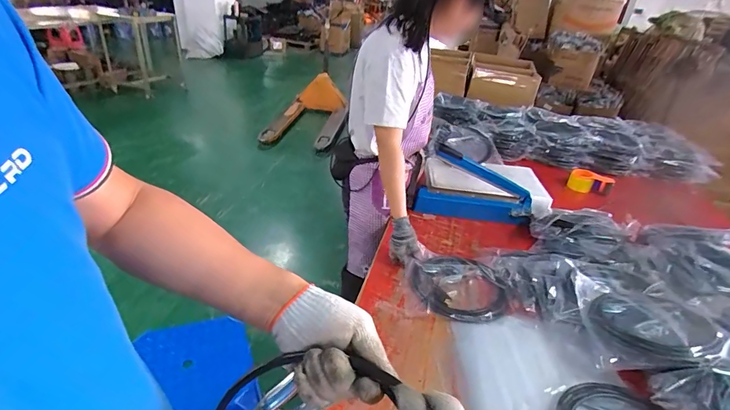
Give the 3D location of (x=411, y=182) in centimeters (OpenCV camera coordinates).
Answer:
(16.1, -7.9, 135.1)

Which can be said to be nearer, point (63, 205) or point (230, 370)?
point (63, 205)

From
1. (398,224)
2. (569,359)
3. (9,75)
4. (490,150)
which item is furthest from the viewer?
(490,150)

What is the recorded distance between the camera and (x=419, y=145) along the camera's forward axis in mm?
1281

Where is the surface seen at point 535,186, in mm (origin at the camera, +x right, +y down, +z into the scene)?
(665, -73, 1530)

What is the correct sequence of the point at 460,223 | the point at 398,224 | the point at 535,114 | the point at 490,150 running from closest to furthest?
the point at 398,224, the point at 460,223, the point at 490,150, the point at 535,114

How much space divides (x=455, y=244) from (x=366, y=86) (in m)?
0.540

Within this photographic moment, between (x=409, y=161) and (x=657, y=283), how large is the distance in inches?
29.84

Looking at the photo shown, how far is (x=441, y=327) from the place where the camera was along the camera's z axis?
900 mm

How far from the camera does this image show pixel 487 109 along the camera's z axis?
2100mm

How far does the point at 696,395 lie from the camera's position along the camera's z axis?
0.714 m

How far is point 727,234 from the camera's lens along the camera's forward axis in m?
1.076

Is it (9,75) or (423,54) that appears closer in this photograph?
(9,75)

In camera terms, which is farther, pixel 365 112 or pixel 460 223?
pixel 460 223

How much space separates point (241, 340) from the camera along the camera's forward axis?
115.7 centimetres

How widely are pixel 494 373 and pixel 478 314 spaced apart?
155 mm

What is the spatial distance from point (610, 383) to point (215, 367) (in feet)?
3.140

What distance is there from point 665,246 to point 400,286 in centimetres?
75.6

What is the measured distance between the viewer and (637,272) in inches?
41.55

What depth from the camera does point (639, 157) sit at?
1.760 meters

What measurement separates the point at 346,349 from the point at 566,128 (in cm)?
185.3

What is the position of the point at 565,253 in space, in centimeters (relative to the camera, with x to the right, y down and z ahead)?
(57.1, 13.8, 112.0)

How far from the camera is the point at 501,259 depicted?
3.648 feet
